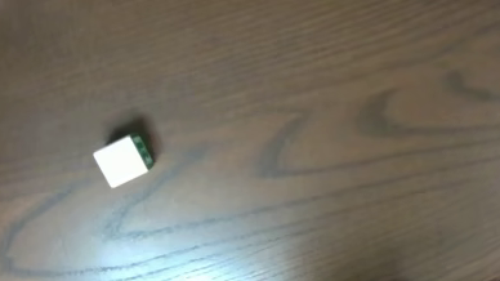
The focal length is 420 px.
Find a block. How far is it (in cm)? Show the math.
Pixel: (124, 159)
Edges: (115, 141), (133, 178)
Size in the image = sqrt((133 - 115)**2 + (178 - 141)**2) = 41 px
Actual size ~ 3.0 cm
Distance = focal length * actual size / size in the image = 420 * 3.0 / 41 = 30.7 cm
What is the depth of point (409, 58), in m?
0.34
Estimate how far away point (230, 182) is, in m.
0.35
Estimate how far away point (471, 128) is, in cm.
35.5
